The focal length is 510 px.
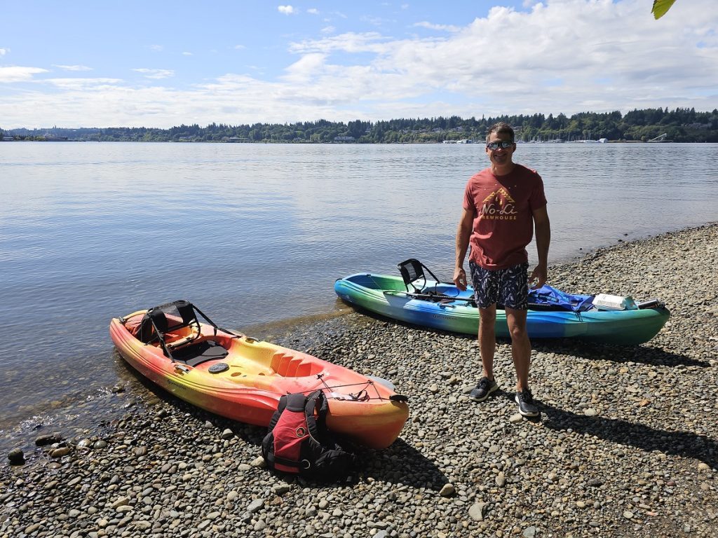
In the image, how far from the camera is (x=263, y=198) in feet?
116

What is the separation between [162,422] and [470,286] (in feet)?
21.4

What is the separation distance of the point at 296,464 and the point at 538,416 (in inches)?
107

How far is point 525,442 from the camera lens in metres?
5.32

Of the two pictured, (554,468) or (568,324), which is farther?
(568,324)

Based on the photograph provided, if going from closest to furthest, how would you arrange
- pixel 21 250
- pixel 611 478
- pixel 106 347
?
1. pixel 611 478
2. pixel 106 347
3. pixel 21 250

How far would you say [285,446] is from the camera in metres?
5.21

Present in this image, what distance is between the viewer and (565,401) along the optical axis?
6.14 m

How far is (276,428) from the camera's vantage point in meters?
5.36

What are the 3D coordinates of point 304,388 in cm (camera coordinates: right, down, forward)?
(-65, 144, 614)

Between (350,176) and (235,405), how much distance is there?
4946cm

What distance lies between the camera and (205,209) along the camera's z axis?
30.2 meters

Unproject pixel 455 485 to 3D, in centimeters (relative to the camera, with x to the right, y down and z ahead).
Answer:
(90, 202, 477)

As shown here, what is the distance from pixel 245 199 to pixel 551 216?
19.6 meters

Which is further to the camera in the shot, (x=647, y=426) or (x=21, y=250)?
(x=21, y=250)

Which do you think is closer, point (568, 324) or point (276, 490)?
point (276, 490)

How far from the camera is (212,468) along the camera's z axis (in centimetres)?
559

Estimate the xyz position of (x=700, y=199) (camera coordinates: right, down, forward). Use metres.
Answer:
(21.52, -4.39, 32.19)

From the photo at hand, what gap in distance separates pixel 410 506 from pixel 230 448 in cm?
242

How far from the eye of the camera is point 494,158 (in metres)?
5.22

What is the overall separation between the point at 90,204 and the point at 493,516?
33.7 meters

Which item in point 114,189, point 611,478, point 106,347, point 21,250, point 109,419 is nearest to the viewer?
point 611,478

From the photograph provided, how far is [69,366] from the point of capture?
9.30m
